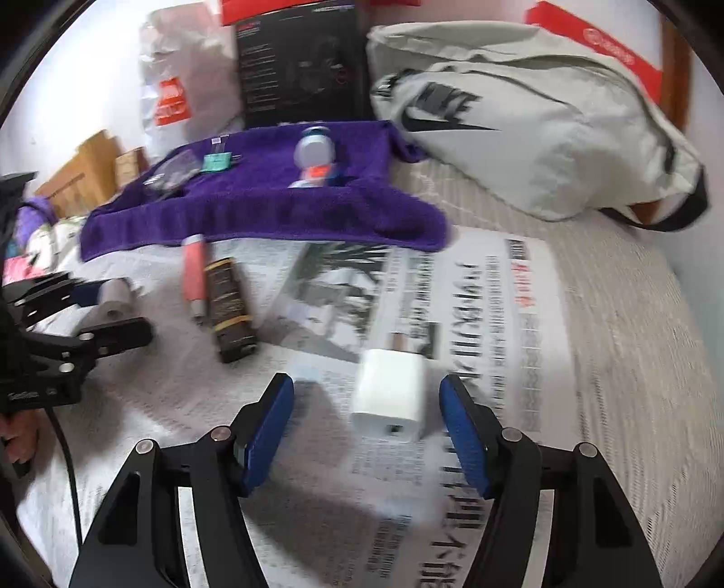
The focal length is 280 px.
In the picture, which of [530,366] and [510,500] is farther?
[530,366]

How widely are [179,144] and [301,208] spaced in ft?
1.336

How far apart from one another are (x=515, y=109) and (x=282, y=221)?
21.9cm

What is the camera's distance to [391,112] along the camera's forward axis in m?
0.306

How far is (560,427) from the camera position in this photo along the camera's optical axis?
102 mm

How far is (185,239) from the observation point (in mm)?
193

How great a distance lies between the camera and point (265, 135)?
307 millimetres

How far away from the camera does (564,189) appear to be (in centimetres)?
18.9

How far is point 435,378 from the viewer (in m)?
0.124

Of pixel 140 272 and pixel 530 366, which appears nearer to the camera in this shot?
pixel 530 366

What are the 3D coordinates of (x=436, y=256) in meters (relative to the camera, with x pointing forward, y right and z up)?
(0.176, 0.045, 0.033)

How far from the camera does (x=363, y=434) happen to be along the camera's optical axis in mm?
105

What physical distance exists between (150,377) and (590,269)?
32.6 cm

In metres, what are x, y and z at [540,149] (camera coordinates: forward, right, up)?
(0.173, 0.145, 0.134)

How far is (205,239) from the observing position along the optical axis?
193 millimetres

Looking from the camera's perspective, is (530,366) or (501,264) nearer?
(530,366)

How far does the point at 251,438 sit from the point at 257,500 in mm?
36

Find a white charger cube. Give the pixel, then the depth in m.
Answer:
[392, 398], 0.095 m
